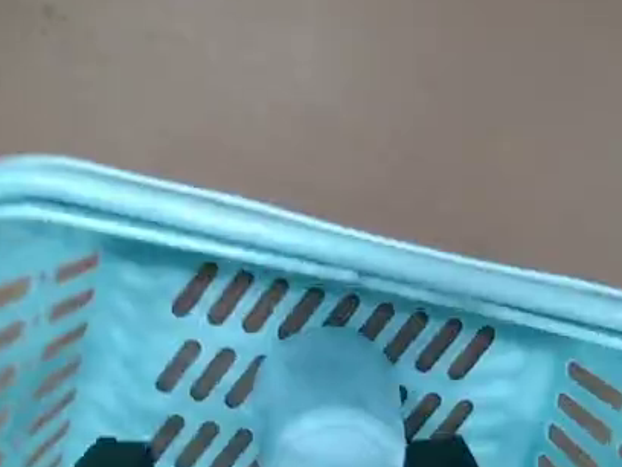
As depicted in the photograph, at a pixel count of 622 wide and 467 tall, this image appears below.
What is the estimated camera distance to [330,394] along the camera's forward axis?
232mm

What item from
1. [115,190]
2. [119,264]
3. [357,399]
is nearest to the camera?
[115,190]

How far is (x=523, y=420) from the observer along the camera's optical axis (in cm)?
30.9

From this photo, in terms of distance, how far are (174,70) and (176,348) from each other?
138 mm

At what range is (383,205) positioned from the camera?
300 mm

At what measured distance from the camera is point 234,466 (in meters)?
0.310

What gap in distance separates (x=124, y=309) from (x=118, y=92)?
0.107 metres

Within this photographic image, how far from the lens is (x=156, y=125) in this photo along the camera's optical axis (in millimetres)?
293

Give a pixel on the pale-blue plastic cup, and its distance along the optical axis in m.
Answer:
[333, 429], 0.217 m

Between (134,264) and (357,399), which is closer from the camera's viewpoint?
(357,399)

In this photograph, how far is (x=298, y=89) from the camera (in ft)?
0.962

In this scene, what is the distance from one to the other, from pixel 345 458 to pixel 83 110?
0.670ft

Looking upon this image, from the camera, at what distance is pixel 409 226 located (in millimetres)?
302

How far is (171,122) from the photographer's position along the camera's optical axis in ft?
0.963

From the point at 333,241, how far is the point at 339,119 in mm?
161

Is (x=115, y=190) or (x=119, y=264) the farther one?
(x=119, y=264)

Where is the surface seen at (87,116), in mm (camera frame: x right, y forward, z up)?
(-109, 292, 57)

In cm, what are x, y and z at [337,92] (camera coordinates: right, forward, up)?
(1.3, 29.4, 6.9)
